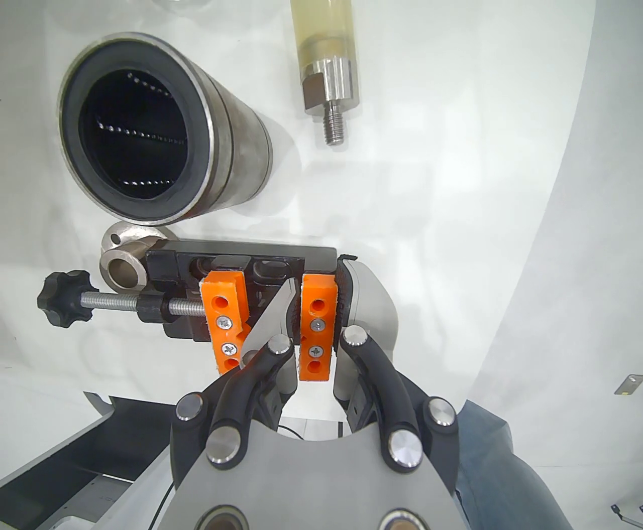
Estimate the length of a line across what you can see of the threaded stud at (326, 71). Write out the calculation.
Real size ≈ 2.4 cm
Opposite edges: (299, 74), (356, 68)
Apparent size = √((356 − 299)² + (74 − 68)²) = 57 px
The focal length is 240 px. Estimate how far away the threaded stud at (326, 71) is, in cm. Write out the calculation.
Depth = focal length × real size / apparent size = 240 × 2.4 / 57 = 10.1 cm
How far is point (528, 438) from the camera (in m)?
0.931
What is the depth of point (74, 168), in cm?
7.1
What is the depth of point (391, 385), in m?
0.070
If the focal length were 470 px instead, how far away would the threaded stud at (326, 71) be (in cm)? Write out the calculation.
Depth = focal length × real size / apparent size = 470 × 2.4 / 57 = 19.8 cm
